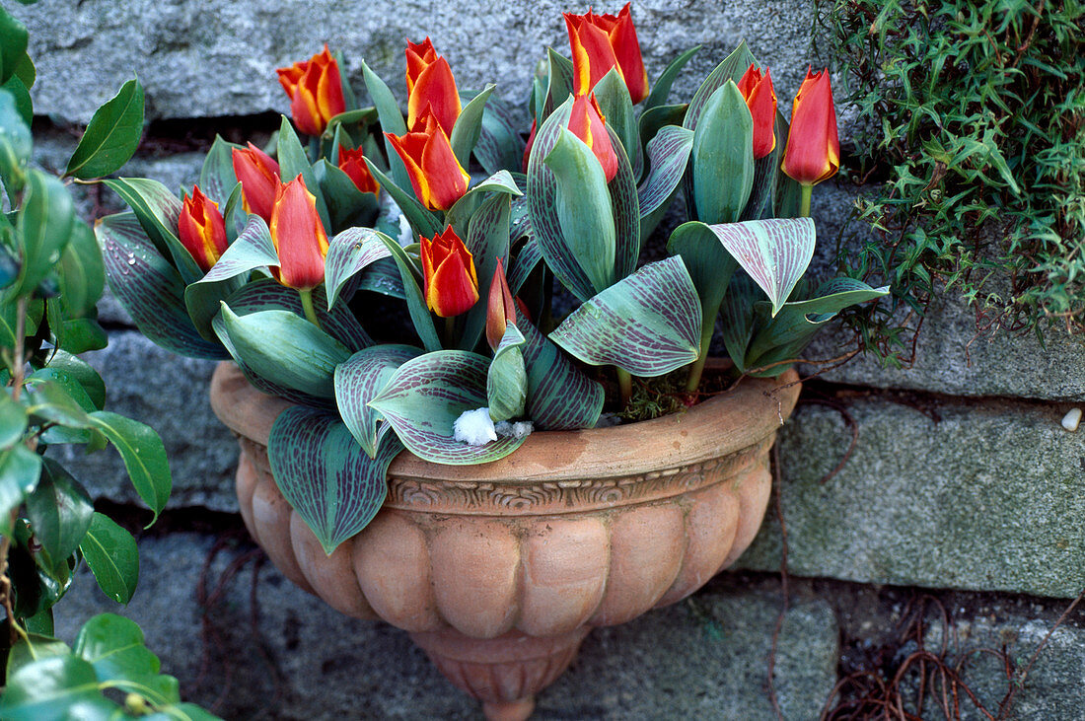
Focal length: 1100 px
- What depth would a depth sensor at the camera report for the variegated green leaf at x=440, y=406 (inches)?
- 27.1 inches
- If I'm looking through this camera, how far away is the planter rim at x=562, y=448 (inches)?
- 27.4 inches
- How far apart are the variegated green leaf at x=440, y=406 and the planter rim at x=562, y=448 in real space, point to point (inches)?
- 3.2 inches
